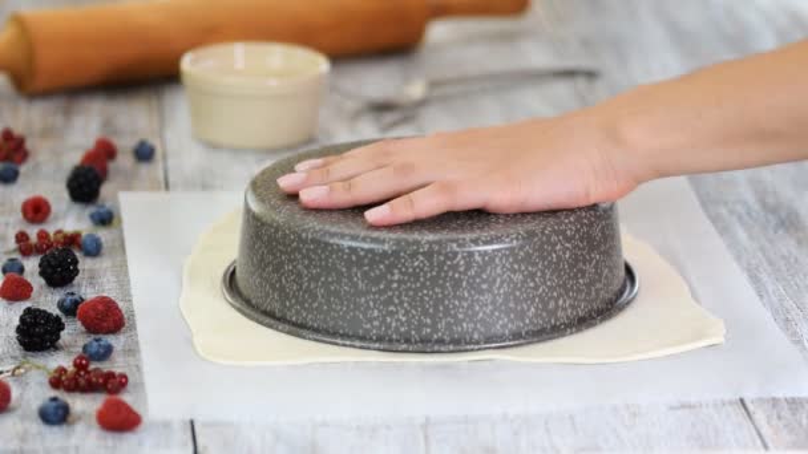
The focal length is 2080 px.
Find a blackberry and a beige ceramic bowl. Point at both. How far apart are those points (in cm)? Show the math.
Blackberry: pixel (39, 329), depth ≈ 105.0 cm
Beige ceramic bowl: pixel (254, 93), depth ≈ 137.2 cm
Offset in the image plane ≈ 16.4 cm
Depth offset = 137.2 - 105.0 = 32.2 cm
Distance = sqrt(offset in the image plane^2 + depth offset^2) = sqrt(16.4^2 + 32.2^2) = 36.1 cm
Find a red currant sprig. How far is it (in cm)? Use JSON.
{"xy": [87, 378], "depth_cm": 101.8}
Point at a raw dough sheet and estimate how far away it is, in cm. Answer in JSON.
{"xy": [590, 345], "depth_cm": 107.0}
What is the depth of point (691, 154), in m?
1.084
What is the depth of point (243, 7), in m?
1.529
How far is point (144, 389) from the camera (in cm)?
102.6
